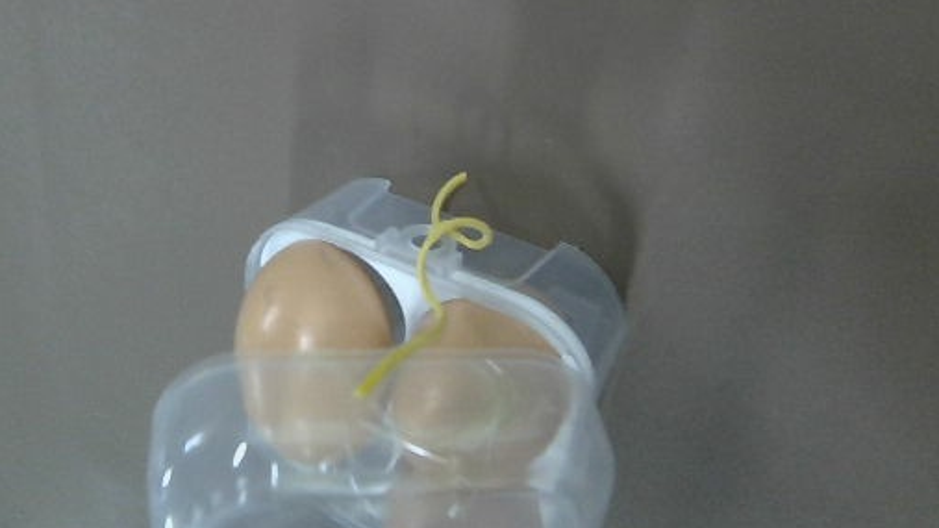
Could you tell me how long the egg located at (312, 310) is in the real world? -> 55 mm
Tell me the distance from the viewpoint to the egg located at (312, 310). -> 219 mm
